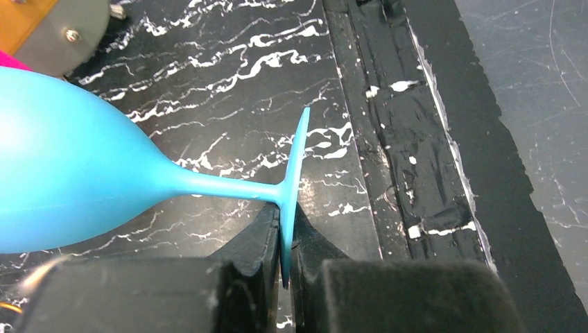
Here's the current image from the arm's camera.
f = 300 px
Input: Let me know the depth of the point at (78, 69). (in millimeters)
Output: approx. 520 millimeters
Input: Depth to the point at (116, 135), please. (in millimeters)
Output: approx. 117 millimeters
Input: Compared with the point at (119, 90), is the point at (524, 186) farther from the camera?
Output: no
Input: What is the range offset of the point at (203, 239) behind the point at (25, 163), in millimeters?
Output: approx. 261 millimeters
